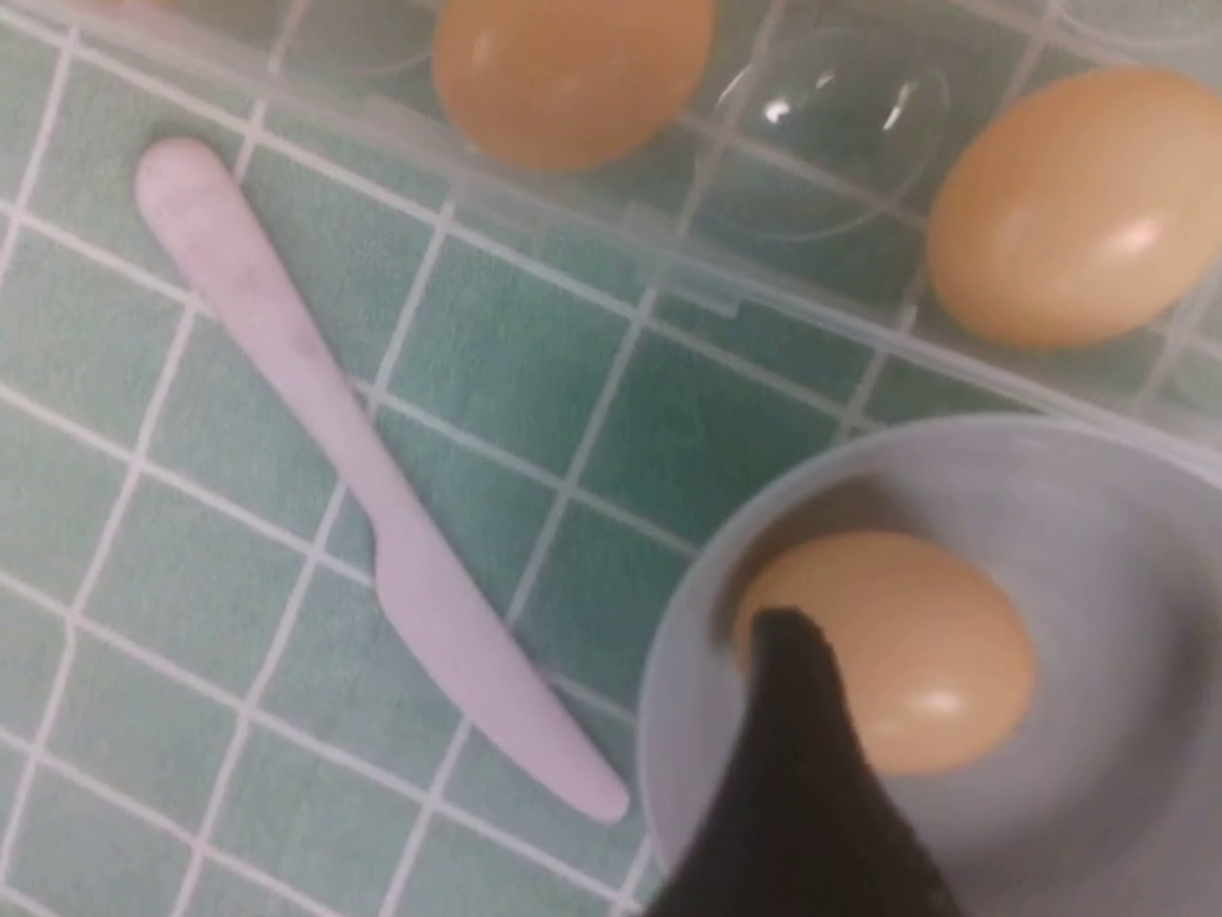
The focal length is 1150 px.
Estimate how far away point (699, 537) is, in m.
0.244
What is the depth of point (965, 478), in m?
0.228
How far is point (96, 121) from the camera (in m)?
0.262
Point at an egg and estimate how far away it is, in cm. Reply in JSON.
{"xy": [936, 648], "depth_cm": 20.3}
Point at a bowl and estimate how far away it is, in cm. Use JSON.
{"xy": [1127, 572], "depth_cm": 22.5}
